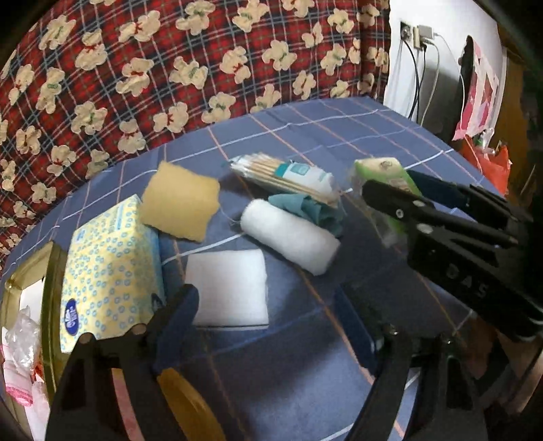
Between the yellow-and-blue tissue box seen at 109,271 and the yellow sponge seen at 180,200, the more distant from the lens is the yellow sponge.
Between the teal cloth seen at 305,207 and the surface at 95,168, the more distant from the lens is the surface at 95,168.
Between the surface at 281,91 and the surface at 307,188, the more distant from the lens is the surface at 281,91.
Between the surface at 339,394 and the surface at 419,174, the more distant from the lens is the surface at 419,174.
